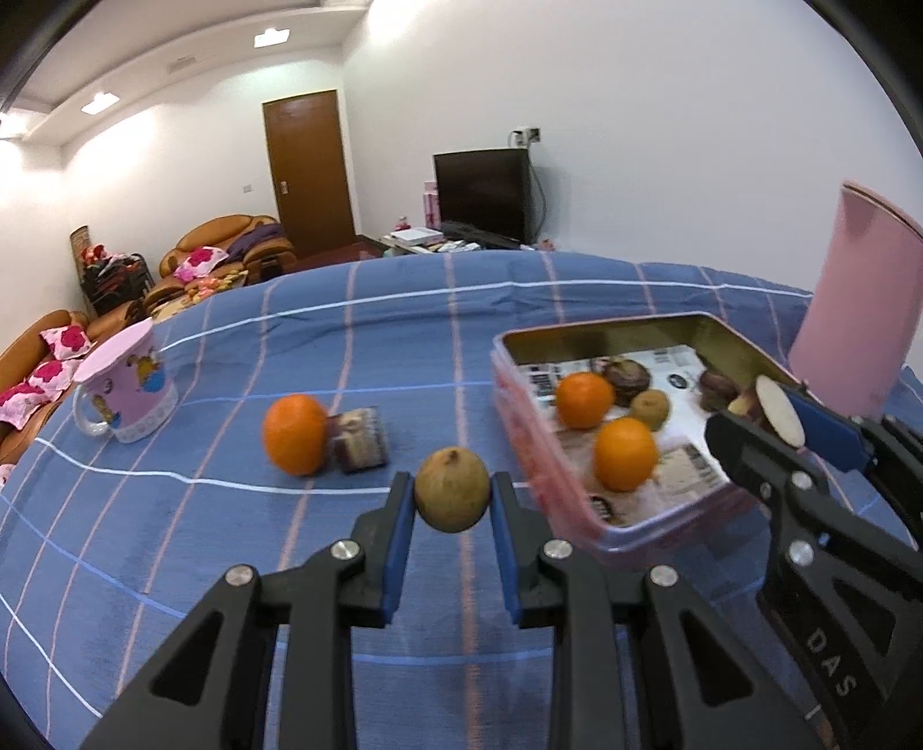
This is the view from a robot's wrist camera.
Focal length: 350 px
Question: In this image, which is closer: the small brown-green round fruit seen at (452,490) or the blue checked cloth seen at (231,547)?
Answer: the small brown-green round fruit

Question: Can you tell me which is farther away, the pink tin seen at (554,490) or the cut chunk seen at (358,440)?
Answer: the cut chunk

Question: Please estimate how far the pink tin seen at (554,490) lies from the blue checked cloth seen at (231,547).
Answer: about 17.0 cm

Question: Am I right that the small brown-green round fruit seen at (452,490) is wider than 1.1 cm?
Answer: yep

